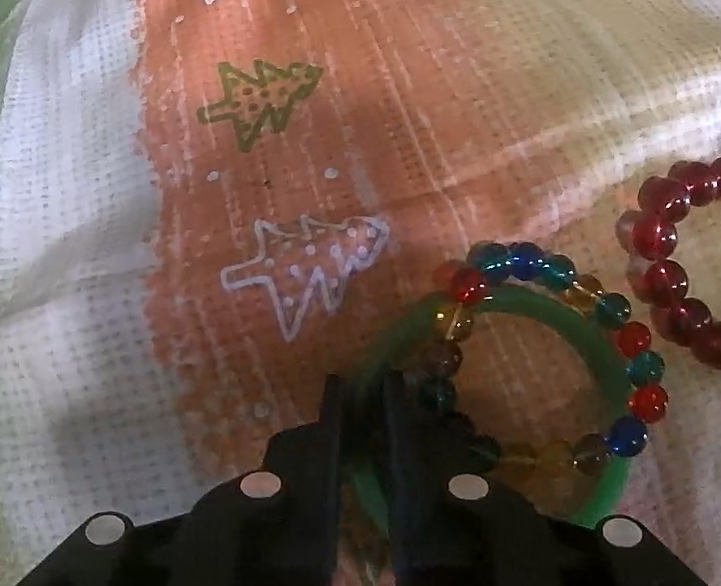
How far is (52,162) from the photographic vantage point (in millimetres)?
147

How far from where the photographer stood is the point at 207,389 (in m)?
0.12

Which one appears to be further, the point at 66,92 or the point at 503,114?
the point at 66,92

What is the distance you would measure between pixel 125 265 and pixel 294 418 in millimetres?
62

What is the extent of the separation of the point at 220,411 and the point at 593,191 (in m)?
0.11

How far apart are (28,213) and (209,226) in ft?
0.24

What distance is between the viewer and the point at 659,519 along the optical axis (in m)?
0.10

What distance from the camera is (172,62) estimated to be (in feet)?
0.51

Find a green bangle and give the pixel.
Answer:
[548,314]

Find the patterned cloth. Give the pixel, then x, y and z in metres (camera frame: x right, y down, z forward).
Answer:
[109, 141], at (-0.085, -0.050, 0.148)

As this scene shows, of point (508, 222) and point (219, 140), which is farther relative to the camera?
point (219, 140)

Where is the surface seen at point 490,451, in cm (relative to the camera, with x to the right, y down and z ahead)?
(3.0, 3.8, 11.1)

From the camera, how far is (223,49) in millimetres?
155

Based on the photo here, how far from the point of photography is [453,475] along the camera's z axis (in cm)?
8.1

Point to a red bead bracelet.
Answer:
(668, 272)

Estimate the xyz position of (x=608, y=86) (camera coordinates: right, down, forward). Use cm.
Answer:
(7.6, -6.3, 13.0)

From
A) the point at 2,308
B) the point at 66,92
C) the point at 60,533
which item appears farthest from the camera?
the point at 66,92

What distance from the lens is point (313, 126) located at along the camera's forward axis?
142mm

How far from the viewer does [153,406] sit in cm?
11.5

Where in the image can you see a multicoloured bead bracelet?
(636,359)

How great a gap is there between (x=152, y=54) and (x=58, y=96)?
0.04 m
